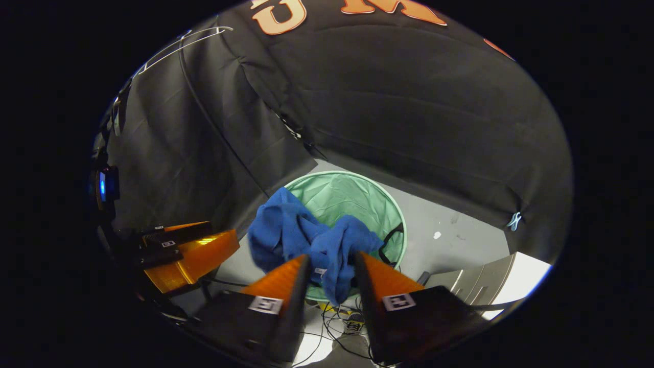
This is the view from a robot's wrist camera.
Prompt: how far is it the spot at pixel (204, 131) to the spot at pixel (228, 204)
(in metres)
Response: approximately 0.530 m

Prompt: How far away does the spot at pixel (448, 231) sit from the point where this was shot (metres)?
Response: approximately 0.611 m

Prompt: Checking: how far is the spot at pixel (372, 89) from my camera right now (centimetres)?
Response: approximately 51.2 cm

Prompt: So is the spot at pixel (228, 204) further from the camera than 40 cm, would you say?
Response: yep

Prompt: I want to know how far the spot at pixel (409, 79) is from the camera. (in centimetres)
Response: approximately 39.7 cm

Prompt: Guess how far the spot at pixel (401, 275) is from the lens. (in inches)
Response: approximately 3.8 in

